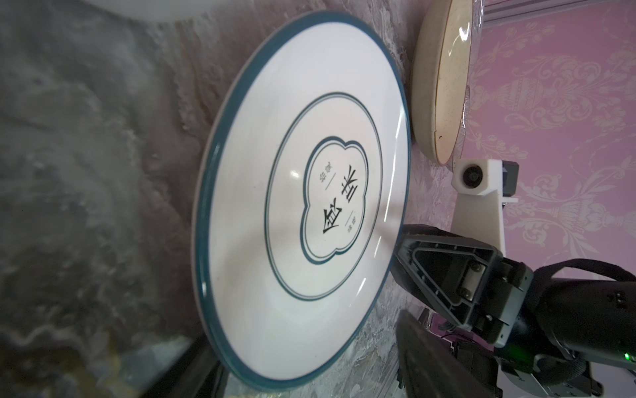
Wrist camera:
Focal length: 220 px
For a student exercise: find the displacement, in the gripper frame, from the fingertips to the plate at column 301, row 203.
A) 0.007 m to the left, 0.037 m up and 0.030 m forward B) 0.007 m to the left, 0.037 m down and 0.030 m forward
A) 0.007 m to the left, 0.037 m up and 0.030 m forward
